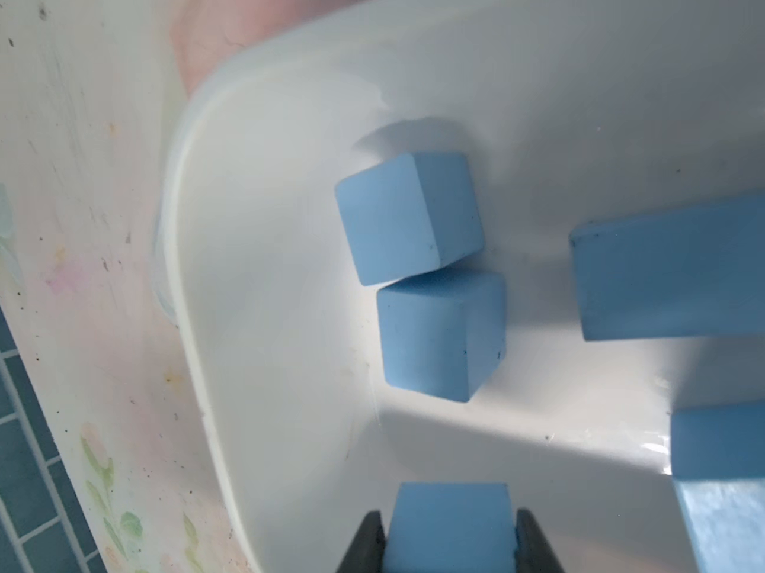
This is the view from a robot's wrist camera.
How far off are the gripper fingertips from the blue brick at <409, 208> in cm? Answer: 7.5 cm.
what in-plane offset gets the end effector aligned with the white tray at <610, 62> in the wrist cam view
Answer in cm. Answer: Right: 4.3 cm and up: 9.3 cm.
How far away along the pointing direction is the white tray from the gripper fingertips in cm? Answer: 5.5 cm.
